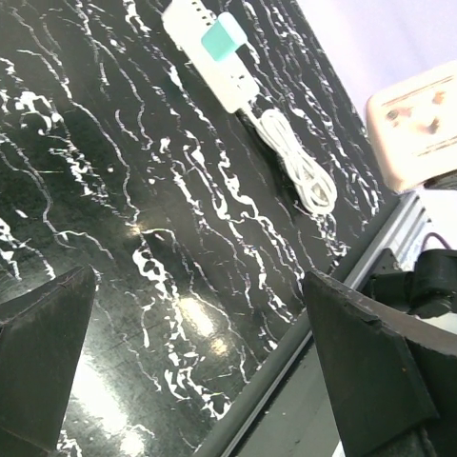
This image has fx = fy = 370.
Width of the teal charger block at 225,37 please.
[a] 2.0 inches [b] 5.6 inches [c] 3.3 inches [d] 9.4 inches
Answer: a
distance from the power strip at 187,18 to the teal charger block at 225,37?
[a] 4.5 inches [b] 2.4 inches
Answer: b
